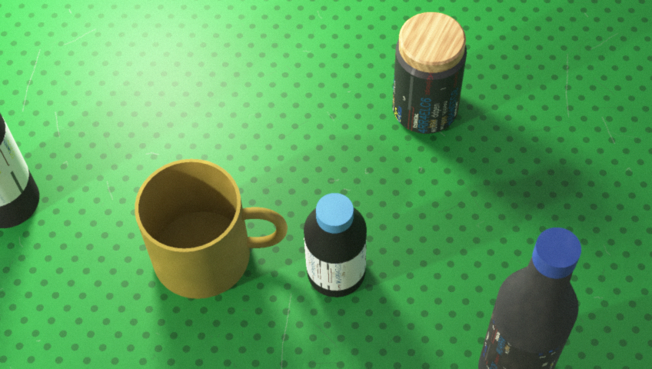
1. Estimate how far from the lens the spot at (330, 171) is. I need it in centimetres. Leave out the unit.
102.6
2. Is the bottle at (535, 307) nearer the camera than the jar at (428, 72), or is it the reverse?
bottle
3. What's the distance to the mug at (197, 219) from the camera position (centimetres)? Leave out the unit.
99.8
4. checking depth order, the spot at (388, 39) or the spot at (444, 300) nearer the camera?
spot at (444, 300)
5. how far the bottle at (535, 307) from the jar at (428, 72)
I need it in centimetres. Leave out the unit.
27.2
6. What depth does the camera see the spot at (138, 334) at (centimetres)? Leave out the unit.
94.7
